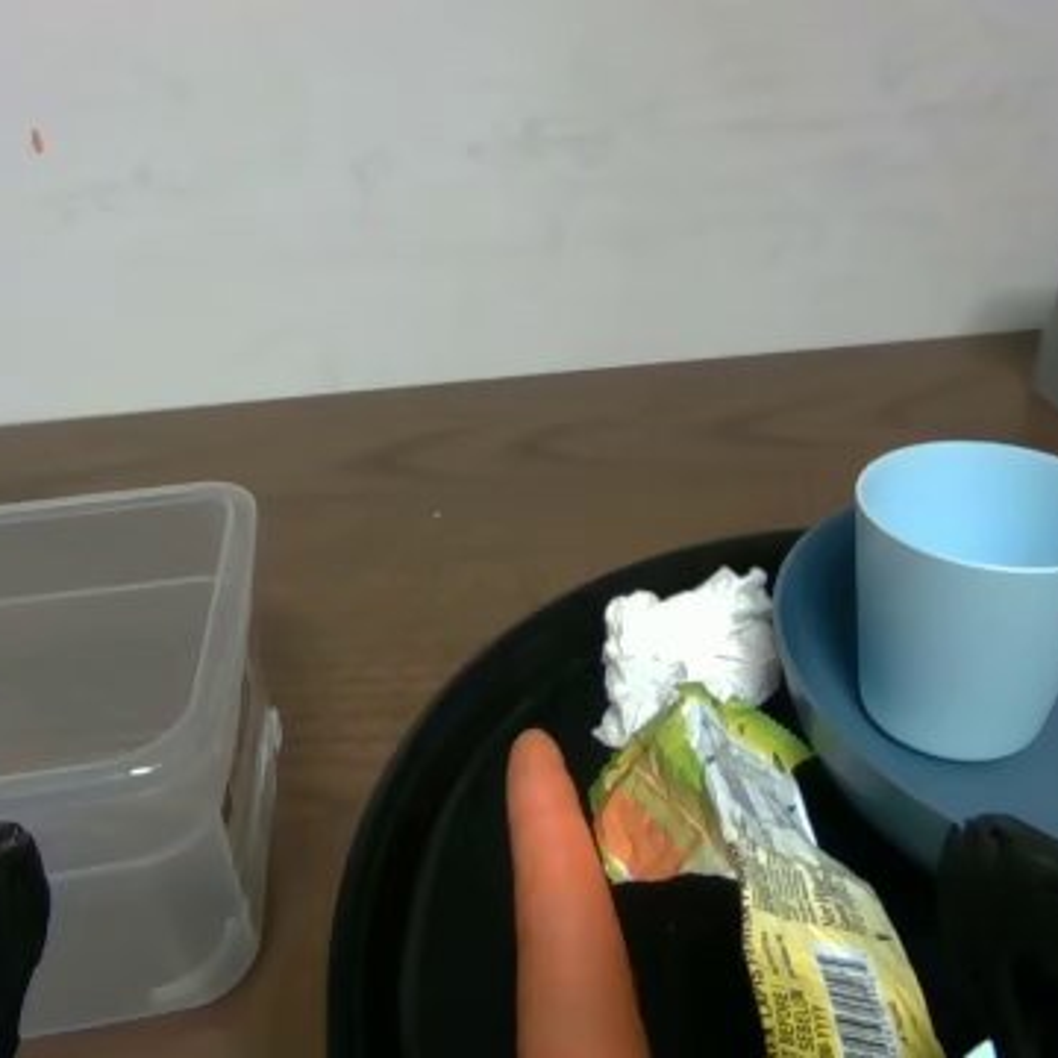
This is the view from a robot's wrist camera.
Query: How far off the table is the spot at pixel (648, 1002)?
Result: About 2.3 centimeters
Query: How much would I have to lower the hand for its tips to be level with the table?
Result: About 16.6 centimeters
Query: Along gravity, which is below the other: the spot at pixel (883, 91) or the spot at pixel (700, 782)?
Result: The spot at pixel (700, 782)
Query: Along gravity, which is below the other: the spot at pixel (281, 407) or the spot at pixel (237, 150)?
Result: The spot at pixel (281, 407)
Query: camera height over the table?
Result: About 24.5 centimeters
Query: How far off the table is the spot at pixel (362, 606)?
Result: About 0.0 centimeters
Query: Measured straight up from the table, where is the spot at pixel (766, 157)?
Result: About 12.4 centimeters
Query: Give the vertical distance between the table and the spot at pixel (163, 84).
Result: About 18.9 centimeters
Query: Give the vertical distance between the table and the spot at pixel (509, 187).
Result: About 11.9 centimeters
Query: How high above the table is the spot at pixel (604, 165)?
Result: About 12.7 centimeters
